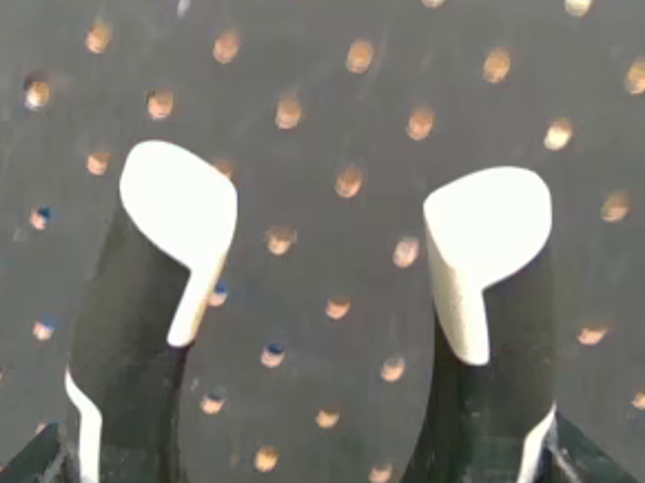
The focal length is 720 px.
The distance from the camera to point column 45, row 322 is 6.2 in.
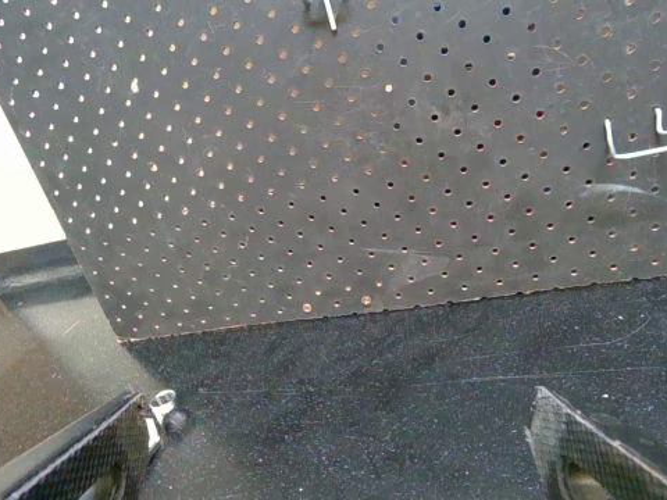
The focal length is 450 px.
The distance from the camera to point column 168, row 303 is 16.3 in.
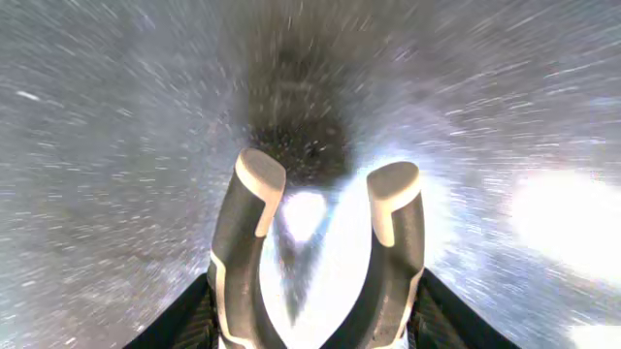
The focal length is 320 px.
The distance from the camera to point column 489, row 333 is 2.6 in.
